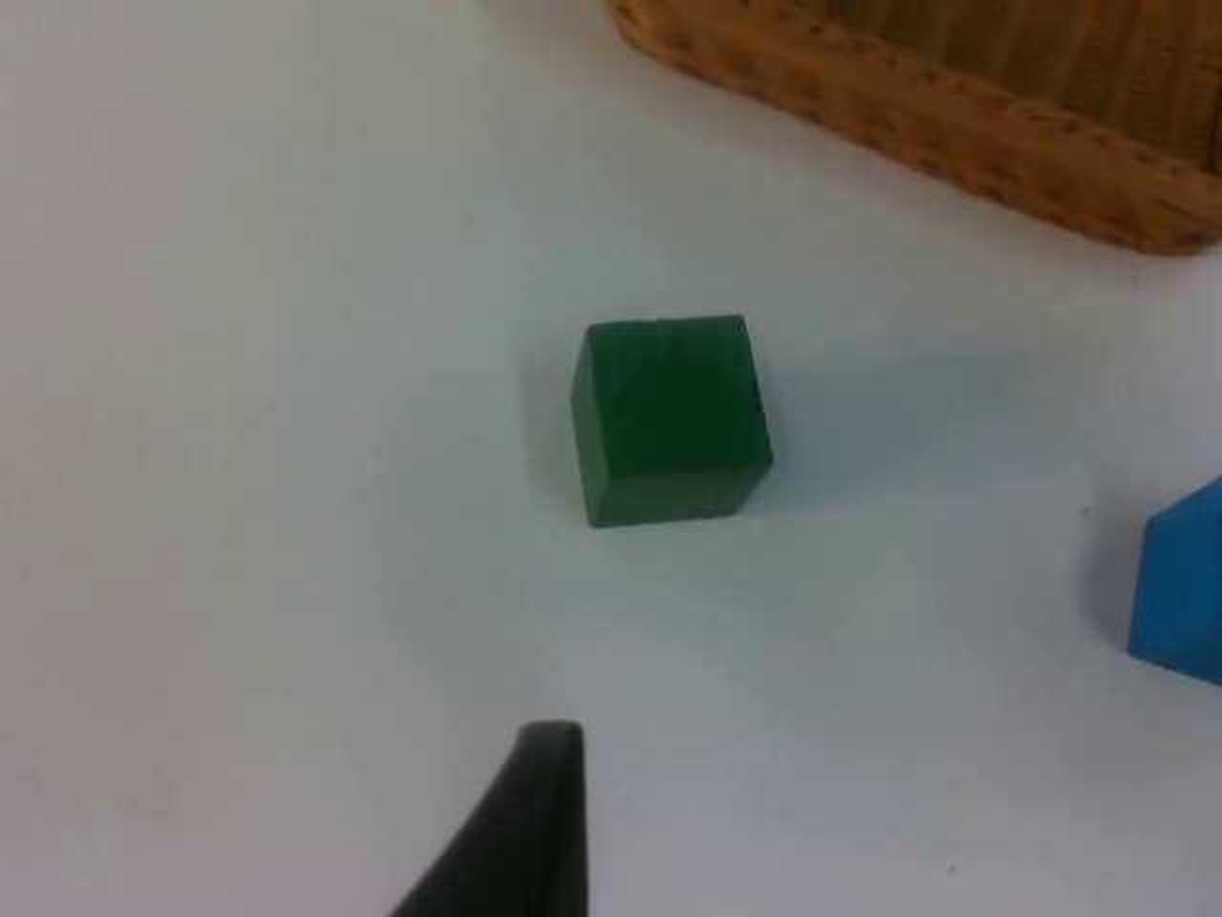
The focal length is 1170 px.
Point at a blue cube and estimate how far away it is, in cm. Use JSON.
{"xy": [1177, 612], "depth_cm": 35.7}
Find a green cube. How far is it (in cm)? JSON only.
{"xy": [669, 409], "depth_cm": 33.6}
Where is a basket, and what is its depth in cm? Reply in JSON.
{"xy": [1028, 138], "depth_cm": 37.4}
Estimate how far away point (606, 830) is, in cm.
33.8
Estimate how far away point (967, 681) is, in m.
0.369
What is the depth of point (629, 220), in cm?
41.5
